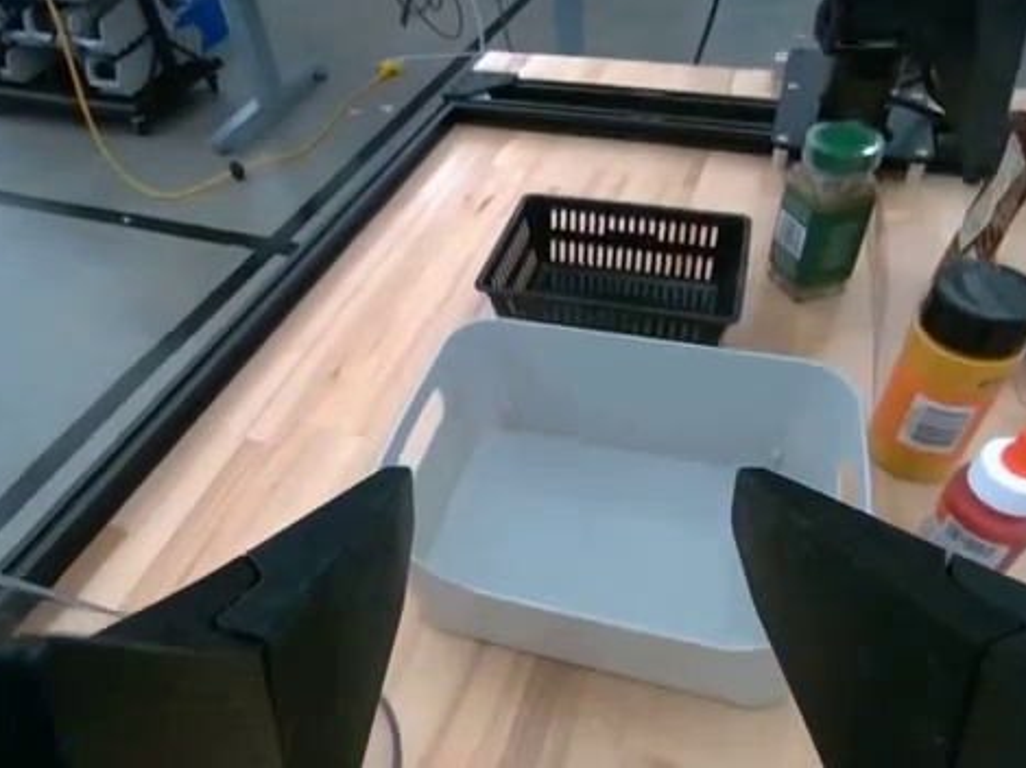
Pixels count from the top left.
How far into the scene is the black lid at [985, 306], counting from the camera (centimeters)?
29.8 cm or so.
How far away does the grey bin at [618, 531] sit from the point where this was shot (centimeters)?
Maybe 35.9 cm.
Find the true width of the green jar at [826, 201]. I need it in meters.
My estimate is 0.054 m.
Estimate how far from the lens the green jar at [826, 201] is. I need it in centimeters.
Close to 43.0 cm.
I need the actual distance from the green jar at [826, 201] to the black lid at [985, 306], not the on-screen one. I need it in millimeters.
About 154 mm, straight-line.
